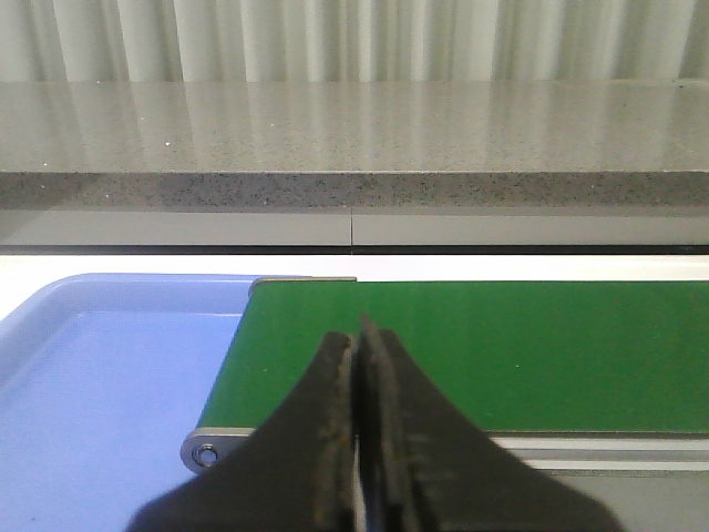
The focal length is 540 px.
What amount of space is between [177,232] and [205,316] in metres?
0.155

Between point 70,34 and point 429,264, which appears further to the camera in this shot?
point 70,34

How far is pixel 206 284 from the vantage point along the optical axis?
1.572 feet

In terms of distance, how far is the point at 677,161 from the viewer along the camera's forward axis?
56.1cm

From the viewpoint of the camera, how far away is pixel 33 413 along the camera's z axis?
37.2cm

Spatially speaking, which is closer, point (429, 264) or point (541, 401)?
point (541, 401)

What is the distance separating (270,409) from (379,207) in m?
0.318

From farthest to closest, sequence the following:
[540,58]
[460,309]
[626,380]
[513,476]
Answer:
[540,58], [460,309], [626,380], [513,476]

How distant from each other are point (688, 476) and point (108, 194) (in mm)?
550

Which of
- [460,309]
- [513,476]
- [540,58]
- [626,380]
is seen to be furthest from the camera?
[540,58]

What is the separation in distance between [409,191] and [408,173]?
20 millimetres

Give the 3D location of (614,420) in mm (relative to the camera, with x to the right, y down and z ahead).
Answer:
(127, 88, 270)

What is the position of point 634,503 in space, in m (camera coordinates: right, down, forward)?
(0.140, 0.131, 0.274)

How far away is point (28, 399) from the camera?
1.265 ft

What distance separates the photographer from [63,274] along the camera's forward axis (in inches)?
22.09

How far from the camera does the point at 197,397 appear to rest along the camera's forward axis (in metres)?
0.385

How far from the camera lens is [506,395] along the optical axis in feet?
0.947

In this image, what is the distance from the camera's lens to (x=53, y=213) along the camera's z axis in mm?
590

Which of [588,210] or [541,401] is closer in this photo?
[541,401]

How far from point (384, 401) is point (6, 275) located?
1.946ft

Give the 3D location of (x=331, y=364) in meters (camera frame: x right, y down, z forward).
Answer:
(-0.004, 0.023, 0.103)

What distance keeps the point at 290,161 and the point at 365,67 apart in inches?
20.41

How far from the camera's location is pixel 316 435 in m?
0.077
